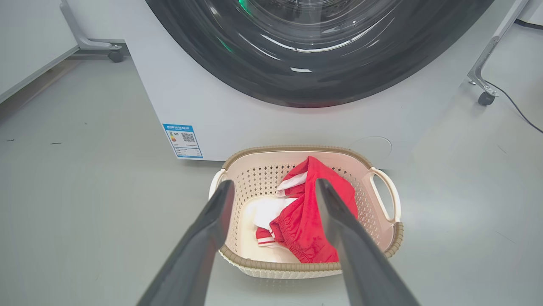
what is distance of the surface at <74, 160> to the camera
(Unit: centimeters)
50.7 centimeters.
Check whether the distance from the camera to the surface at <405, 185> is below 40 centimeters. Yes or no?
No
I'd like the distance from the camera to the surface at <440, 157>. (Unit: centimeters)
Approximately 63.8 centimeters.
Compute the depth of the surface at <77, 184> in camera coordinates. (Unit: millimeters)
Roughly 463 millimeters.
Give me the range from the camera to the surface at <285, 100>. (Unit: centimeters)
About 35.6 centimeters from the camera.
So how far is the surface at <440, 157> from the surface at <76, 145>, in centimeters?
I get 105.3 centimeters.
